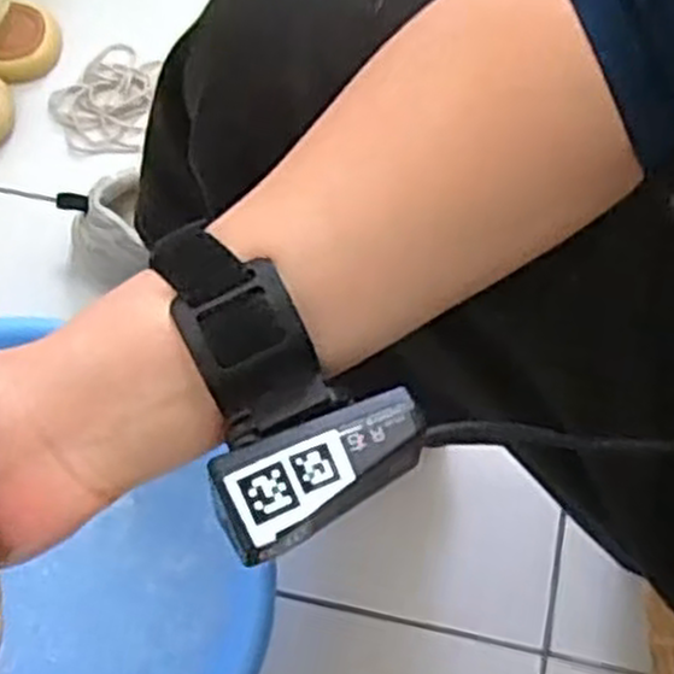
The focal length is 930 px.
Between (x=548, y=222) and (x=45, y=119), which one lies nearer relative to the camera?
(x=548, y=222)

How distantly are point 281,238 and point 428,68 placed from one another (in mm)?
69

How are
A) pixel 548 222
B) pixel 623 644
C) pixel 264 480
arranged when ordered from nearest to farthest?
1. pixel 264 480
2. pixel 548 222
3. pixel 623 644

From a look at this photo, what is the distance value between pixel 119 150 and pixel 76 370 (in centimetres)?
62.1

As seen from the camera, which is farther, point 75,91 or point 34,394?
point 75,91

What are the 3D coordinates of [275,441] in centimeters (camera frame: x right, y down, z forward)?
(-1.9, 3.2, 28.7)

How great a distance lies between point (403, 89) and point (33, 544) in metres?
0.20

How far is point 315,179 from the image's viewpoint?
0.29 meters

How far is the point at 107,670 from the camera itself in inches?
27.77

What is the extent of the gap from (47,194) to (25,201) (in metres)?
0.02

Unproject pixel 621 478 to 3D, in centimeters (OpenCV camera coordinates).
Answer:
(12.9, 6.4, 43.4)

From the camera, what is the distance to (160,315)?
0.938ft

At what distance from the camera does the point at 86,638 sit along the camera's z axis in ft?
2.33

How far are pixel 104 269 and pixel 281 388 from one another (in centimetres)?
53.1

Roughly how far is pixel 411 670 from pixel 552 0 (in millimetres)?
648

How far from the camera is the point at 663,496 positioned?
0.43 m

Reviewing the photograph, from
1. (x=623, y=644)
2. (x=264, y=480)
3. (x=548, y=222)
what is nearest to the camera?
(x=264, y=480)

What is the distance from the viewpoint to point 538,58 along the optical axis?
0.946 feet

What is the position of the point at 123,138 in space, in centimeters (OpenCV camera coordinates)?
(-20.1, -18.7, 86.8)

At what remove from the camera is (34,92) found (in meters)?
0.87

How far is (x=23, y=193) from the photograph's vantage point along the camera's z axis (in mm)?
852

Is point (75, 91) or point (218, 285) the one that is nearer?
point (218, 285)

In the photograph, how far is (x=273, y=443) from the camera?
0.941ft
